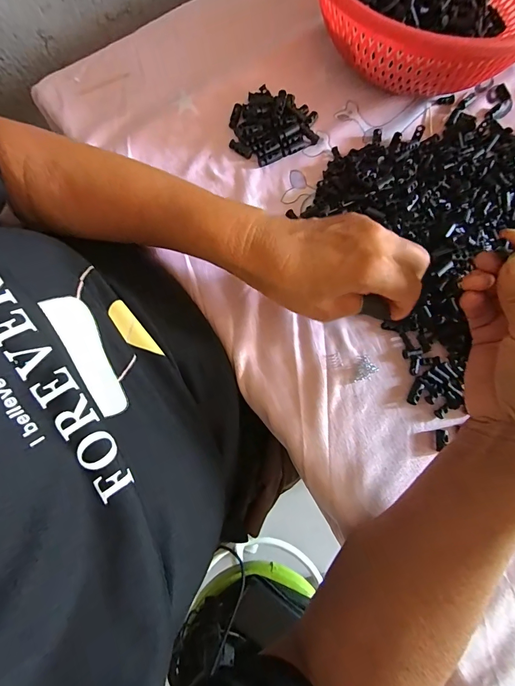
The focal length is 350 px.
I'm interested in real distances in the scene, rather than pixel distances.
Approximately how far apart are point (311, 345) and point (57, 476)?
0.692ft

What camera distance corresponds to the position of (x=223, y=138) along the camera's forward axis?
365mm

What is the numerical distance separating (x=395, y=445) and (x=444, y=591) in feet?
0.341

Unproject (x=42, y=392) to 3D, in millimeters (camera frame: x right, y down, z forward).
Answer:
(-112, 26, 182)

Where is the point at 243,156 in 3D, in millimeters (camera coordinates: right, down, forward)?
(-15, -194, 361)

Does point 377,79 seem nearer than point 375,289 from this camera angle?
No

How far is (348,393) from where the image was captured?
11.91 inches

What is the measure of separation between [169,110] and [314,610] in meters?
0.477

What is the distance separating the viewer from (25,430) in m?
0.170

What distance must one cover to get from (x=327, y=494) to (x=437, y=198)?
289mm

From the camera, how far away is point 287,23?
390 mm

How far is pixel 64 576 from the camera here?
157 millimetres

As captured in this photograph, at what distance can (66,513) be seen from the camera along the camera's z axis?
0.166 metres

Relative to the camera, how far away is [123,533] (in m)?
0.182

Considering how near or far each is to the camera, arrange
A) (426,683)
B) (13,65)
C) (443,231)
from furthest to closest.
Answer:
1. (13,65)
2. (443,231)
3. (426,683)

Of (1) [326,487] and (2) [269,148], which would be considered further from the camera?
(2) [269,148]

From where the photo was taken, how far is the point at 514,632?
257 mm

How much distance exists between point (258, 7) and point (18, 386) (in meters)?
0.476

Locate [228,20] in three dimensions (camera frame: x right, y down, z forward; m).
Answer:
(-0.033, -0.363, 0.392)

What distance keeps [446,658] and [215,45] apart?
56.7 centimetres

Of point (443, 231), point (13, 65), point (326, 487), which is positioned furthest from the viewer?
point (13, 65)

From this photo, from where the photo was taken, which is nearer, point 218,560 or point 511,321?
point 511,321

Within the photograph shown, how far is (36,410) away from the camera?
178 millimetres
